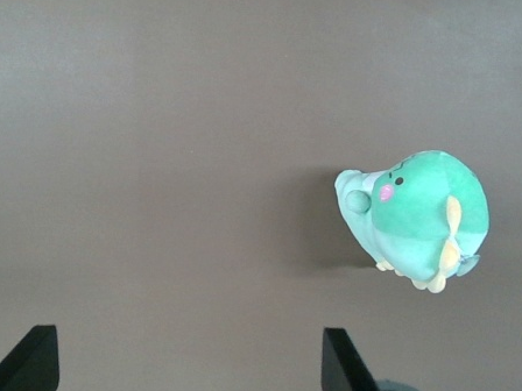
<question>What's the forward offset of the green plush toy at (416, 214) from the fingertips along the tool axis?
1) 17 in
2) 31 in
3) 55 in
4) 9 in</question>
<answer>4) 9 in</answer>
<question>For the next grasp on the green plush toy at (416, 214), shift left or shift right?
1) right
2) left</question>
<answer>1) right</answer>
